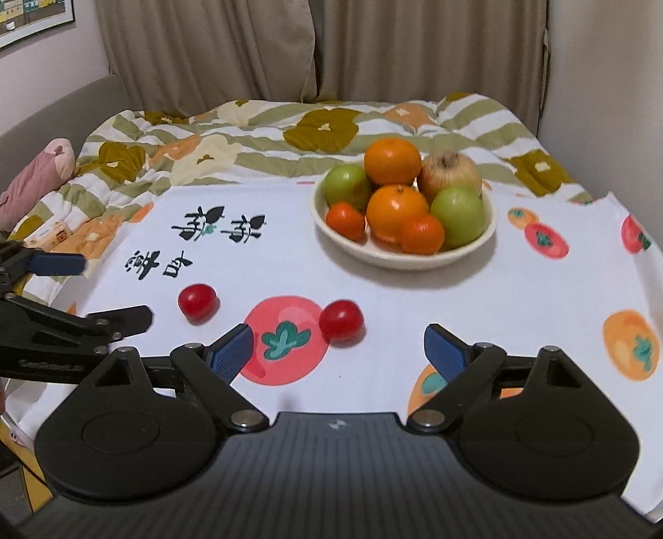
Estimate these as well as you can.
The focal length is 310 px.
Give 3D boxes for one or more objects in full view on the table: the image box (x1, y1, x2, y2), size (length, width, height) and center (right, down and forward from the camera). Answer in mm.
red cherry tomato: [319, 300, 364, 342], [31, 25, 24], [7, 42, 230] mm
red cherry tomato: [178, 284, 219, 323], [33, 22, 23], [-116, 31, 253] mm

